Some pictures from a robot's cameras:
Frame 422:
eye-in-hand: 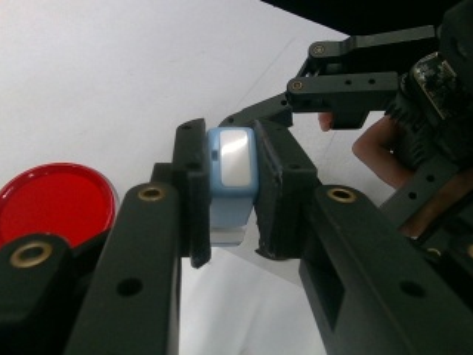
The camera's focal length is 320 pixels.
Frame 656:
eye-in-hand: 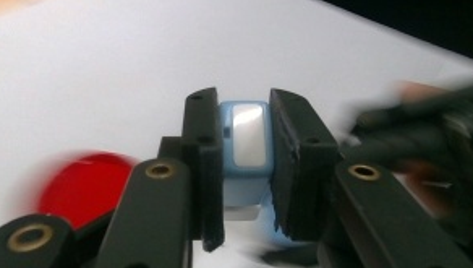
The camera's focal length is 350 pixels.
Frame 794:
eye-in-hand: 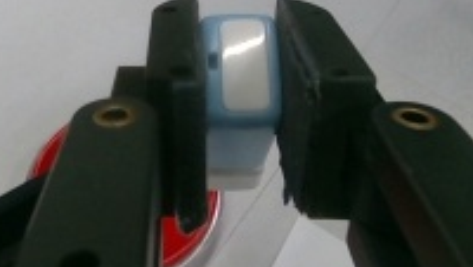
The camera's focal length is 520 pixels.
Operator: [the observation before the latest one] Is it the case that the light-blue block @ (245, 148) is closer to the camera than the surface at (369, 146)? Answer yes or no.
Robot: Yes.
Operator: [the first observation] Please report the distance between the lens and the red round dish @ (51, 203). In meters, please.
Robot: 0.194 metres.
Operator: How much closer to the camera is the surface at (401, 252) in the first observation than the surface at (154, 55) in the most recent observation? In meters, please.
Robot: 0.029 metres.
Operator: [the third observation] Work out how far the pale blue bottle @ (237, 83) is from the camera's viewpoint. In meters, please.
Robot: 0.103 metres.
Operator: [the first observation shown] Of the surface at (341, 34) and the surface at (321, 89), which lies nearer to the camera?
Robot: The surface at (321, 89).
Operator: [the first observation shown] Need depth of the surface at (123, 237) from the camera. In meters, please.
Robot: 0.063 metres.
